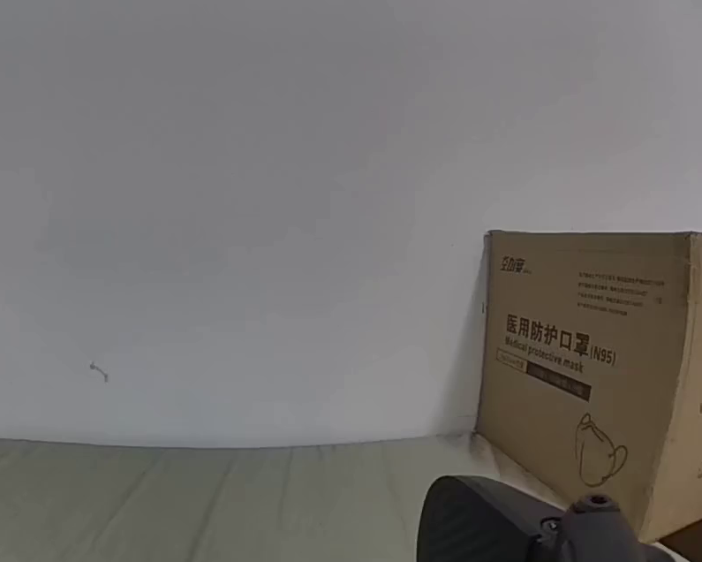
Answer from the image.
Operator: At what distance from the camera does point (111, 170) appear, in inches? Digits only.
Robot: 38.2
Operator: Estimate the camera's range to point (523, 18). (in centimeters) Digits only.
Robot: 123.7
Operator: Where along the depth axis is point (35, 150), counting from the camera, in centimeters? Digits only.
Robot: 91.2
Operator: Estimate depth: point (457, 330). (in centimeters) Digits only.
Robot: 124.7
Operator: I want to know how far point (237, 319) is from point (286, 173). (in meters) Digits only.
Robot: 0.340
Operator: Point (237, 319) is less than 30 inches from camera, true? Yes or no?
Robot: no
